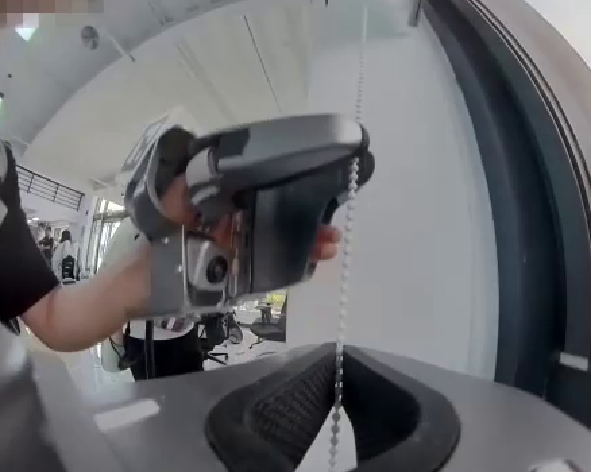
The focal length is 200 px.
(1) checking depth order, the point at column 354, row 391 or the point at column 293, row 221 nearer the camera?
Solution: point at column 354, row 391
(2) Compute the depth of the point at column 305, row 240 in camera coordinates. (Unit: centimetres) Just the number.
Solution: 13.2
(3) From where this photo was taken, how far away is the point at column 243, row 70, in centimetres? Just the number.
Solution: 159.7
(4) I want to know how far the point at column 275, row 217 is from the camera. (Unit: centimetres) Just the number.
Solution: 13.6
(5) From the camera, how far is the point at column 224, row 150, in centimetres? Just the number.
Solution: 10.4
